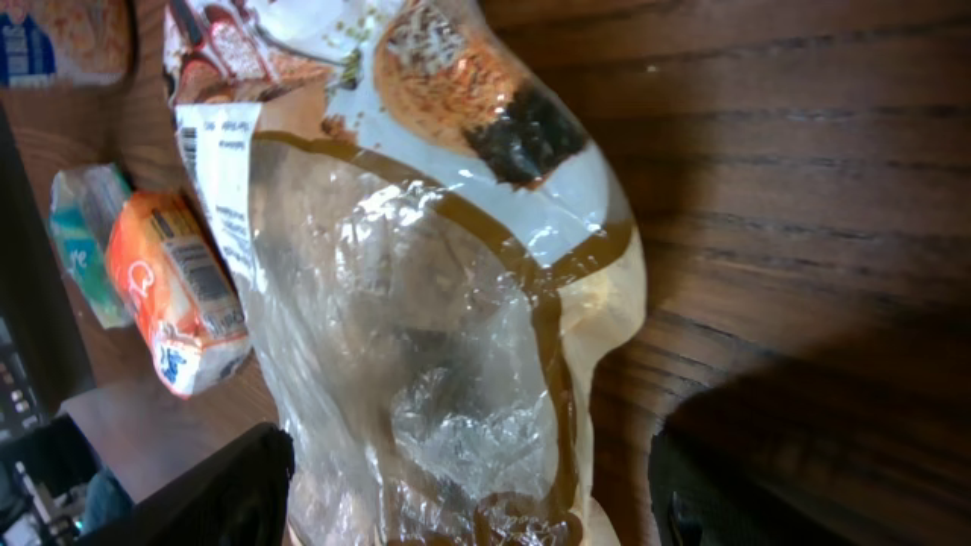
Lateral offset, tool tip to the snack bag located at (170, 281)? 11.9 cm to the left
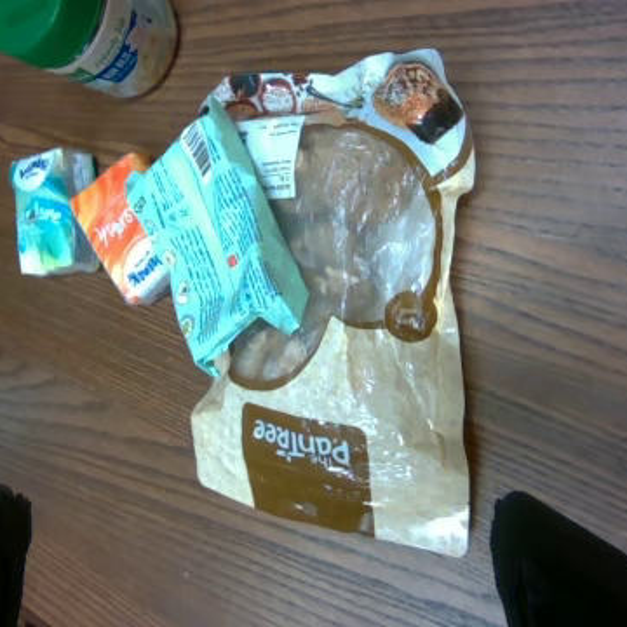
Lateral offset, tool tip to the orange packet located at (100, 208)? 10.0 cm to the left
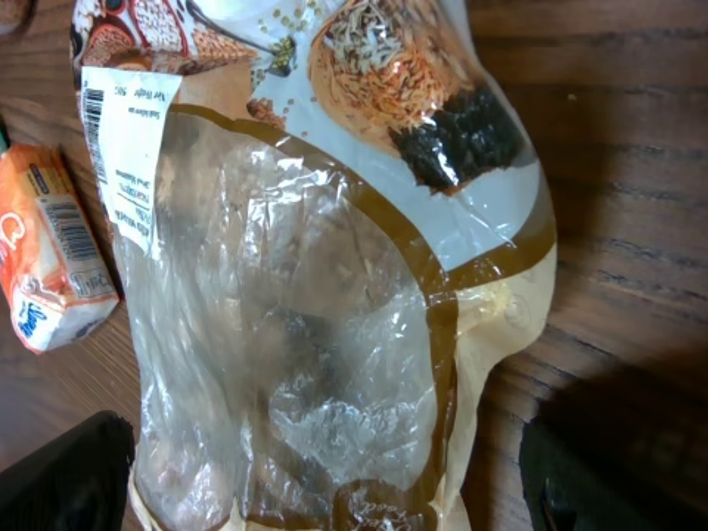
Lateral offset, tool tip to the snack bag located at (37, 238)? 11.5 cm to the left
